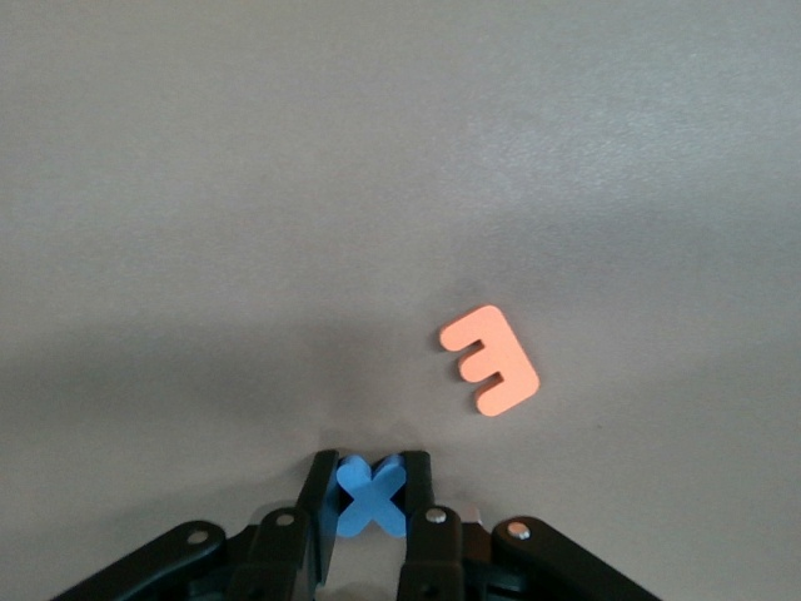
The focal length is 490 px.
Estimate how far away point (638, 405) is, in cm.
15.7
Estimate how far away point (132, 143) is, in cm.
14.8
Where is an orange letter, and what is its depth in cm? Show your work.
Position in the image: (498, 357)
Edge pixels: (465, 315), (515, 405)
Size in pixels = sqrt((515 - 465)^2 + (405 - 315)^2) = 103 px
Actual size: about 3.2 cm
Depth = focal length * actual size / size in pixels = 490 * 3.2 / 103 = 15.2 cm
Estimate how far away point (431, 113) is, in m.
0.149
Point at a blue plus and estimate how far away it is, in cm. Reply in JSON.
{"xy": [371, 488], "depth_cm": 15.0}
